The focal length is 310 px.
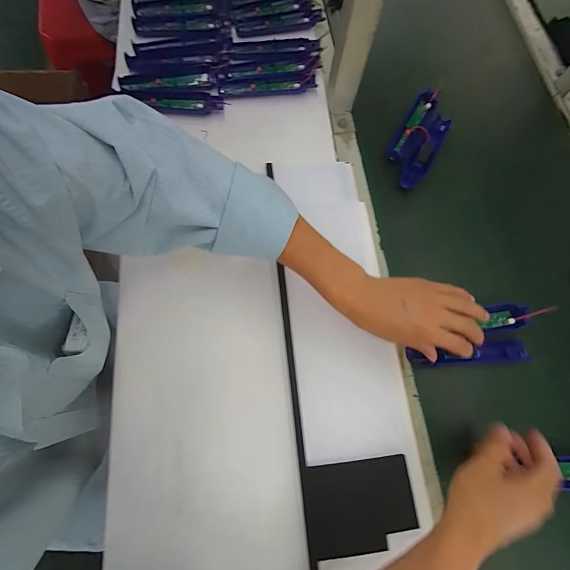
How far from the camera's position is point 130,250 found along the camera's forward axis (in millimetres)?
342

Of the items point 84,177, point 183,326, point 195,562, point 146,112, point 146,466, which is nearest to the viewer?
point 84,177

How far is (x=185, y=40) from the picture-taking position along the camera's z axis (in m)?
0.56

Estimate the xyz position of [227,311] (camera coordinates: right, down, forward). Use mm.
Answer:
(-84, 39, 458)

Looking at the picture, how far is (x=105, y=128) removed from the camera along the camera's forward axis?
0.24 m

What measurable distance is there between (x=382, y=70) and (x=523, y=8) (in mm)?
423

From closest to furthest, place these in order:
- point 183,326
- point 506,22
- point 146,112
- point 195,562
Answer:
point 146,112 < point 195,562 < point 183,326 < point 506,22

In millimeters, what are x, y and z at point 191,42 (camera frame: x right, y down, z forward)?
(-167, -433, 556)

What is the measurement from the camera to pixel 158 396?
1.402 feet

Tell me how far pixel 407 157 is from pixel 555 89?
14.56 inches

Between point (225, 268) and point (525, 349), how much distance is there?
1.434ft

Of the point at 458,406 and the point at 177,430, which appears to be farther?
the point at 458,406

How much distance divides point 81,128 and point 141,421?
1.130 ft

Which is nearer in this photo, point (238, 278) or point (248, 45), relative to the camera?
point (238, 278)

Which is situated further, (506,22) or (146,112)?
(506,22)

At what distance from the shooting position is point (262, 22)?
59.0 cm

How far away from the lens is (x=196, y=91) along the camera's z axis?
0.52 metres

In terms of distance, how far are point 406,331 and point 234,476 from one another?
270mm

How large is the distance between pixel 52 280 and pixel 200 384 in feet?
0.77

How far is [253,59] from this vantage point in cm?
55.9

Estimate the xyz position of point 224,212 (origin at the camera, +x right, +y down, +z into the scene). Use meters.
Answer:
(-0.060, -0.071, 0.306)

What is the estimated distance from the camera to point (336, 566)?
0.34 m

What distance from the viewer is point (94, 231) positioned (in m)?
0.29
